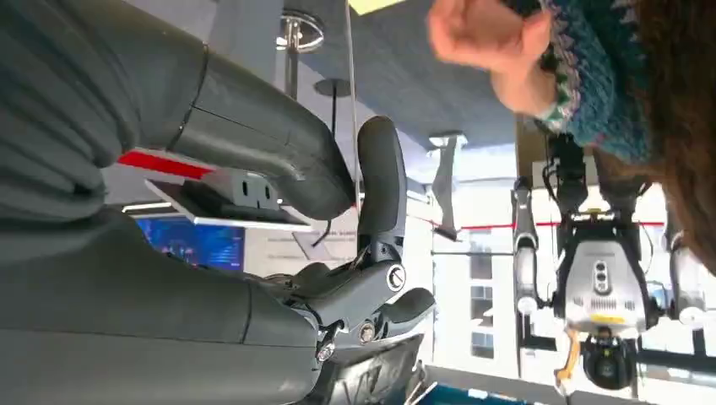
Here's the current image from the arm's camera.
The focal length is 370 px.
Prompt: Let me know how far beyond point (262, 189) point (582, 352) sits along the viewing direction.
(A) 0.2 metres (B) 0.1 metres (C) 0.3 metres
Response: C

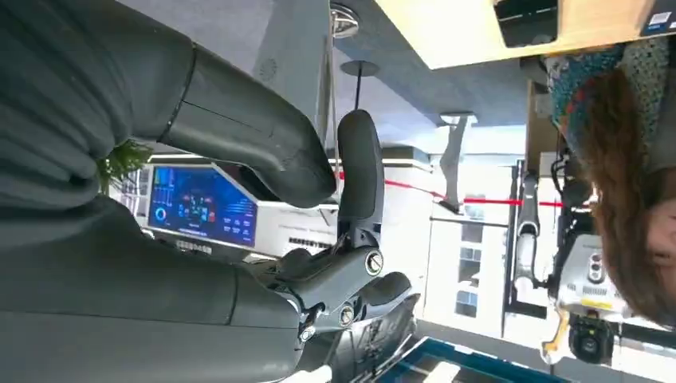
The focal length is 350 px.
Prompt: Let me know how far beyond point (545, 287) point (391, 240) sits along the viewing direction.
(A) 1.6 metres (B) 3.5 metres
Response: B

